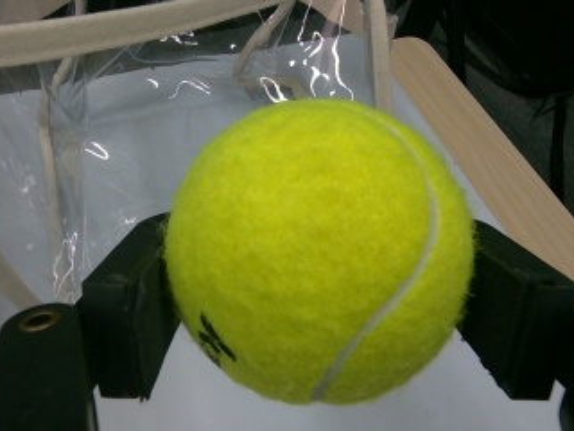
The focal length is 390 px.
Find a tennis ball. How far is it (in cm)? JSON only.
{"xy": [318, 236], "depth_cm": 6.2}
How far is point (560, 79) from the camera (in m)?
1.342
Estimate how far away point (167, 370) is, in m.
0.261
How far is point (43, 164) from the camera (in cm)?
32.8
